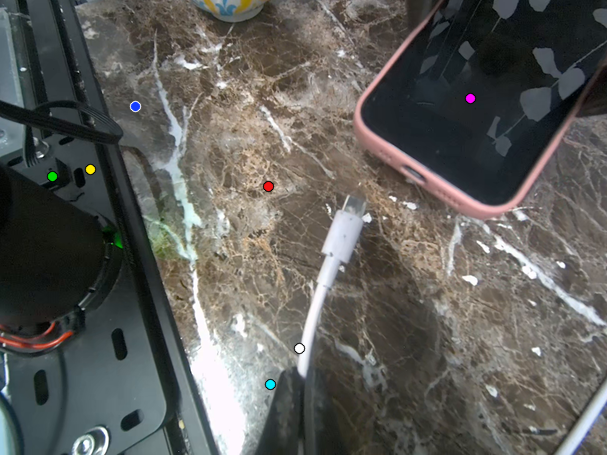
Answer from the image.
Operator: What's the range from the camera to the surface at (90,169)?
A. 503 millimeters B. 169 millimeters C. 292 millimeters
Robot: B
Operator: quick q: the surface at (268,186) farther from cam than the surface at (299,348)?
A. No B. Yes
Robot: B
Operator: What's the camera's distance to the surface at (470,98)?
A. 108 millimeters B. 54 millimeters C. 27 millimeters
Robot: A
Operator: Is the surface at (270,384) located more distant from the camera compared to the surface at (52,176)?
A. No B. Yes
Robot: A
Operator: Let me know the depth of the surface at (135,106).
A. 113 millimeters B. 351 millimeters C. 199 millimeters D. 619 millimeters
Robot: C
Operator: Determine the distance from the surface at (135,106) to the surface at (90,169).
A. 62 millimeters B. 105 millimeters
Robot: A
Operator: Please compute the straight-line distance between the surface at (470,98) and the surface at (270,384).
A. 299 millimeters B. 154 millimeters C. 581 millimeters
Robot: B
